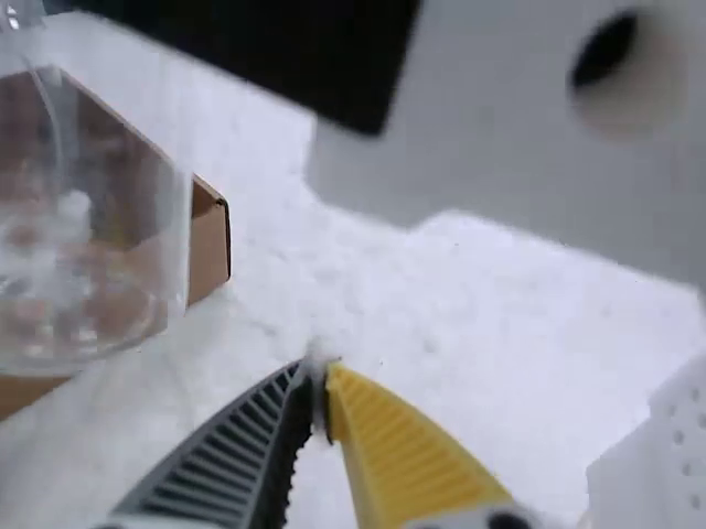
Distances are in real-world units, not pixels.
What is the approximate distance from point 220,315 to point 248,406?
0.143 m

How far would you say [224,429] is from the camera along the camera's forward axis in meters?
0.098

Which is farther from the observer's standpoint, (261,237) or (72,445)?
(261,237)

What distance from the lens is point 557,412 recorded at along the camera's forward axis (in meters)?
0.226

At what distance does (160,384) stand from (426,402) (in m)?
0.116

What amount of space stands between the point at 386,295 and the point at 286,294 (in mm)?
52

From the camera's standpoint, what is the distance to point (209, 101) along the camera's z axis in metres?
0.372

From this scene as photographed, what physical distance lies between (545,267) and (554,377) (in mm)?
74

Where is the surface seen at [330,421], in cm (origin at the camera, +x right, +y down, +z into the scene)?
(-0.6, 3.7, 11.9)

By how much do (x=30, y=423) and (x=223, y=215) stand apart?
0.117m

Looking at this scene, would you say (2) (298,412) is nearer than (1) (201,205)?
Yes

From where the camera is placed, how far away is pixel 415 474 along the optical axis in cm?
9.0

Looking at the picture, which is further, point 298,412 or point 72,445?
point 72,445

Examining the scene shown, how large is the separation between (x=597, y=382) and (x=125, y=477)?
8.33 inches

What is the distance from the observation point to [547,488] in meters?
0.203

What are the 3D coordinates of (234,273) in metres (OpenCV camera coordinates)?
(-0.063, 0.004, 0.261)

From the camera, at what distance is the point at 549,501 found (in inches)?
7.87

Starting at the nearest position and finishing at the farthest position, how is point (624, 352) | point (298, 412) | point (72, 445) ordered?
point (298, 412) < point (72, 445) < point (624, 352)

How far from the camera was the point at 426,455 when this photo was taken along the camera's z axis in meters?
0.094

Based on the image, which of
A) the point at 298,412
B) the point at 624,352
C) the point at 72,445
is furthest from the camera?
the point at 624,352

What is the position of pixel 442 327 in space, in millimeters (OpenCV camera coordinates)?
(45, 31, 251)

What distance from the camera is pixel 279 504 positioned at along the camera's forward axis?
0.091 m

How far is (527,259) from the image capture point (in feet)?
0.954
